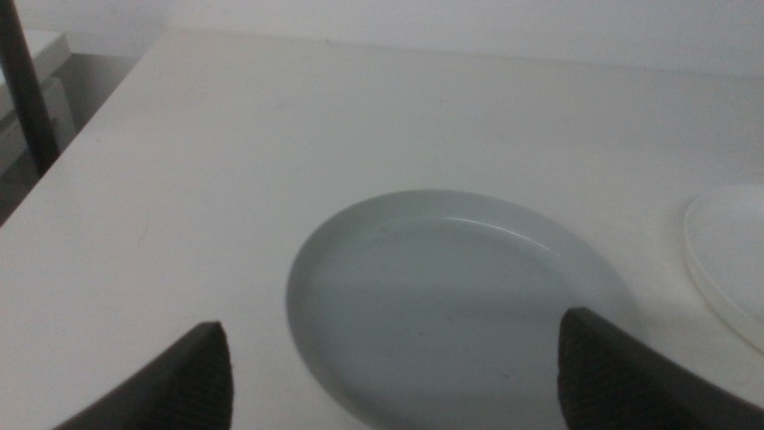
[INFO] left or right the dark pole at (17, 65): Left
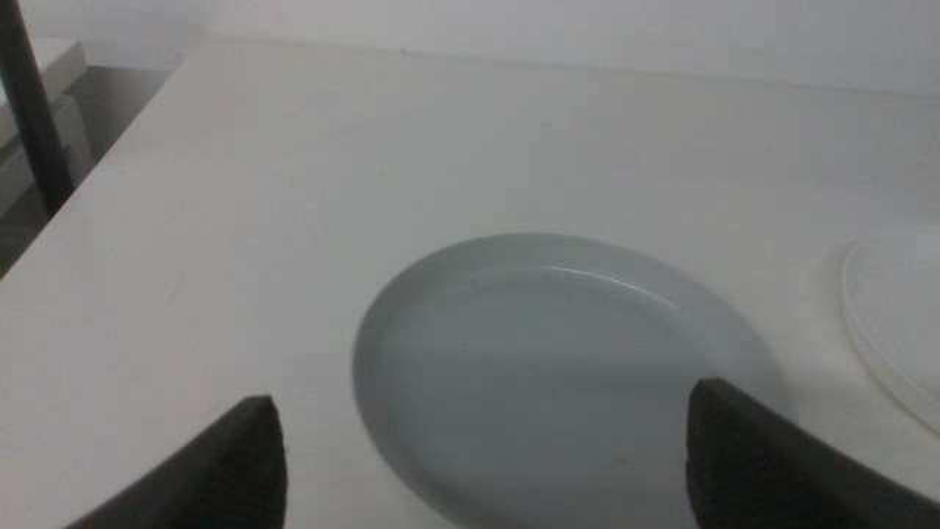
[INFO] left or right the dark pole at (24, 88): Left
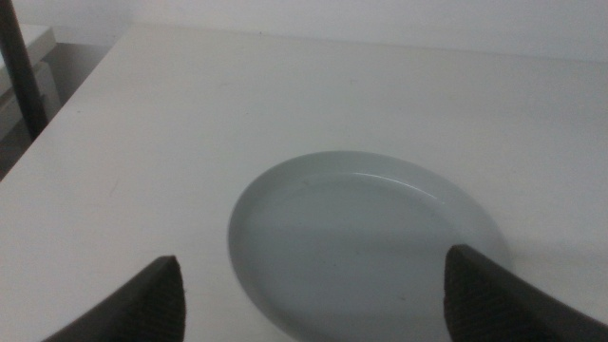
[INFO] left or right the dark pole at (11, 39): Left
